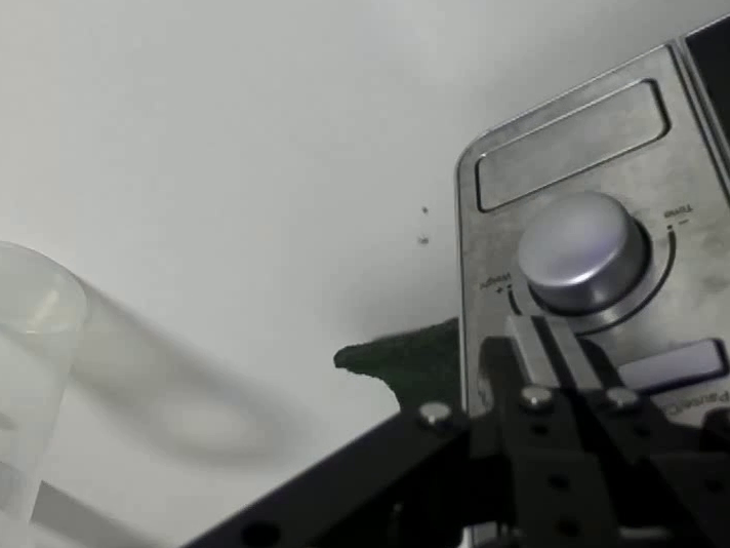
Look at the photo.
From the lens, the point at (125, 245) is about 33 centimetres away.
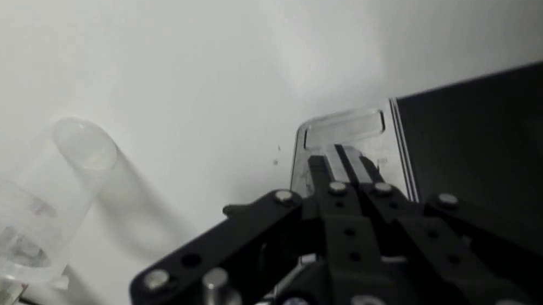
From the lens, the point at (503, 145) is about 22 centimetres away.
